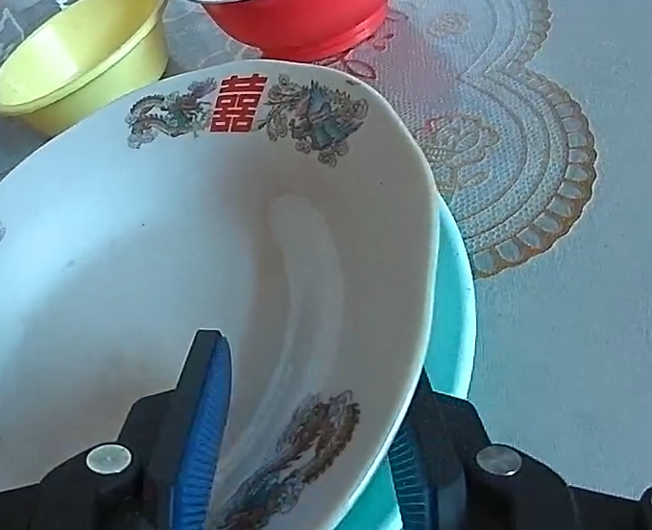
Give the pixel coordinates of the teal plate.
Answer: (x=449, y=336)
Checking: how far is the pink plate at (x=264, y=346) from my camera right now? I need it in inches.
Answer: Not found.
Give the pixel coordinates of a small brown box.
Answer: No small brown box visible.
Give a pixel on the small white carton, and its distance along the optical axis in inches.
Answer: Not found.
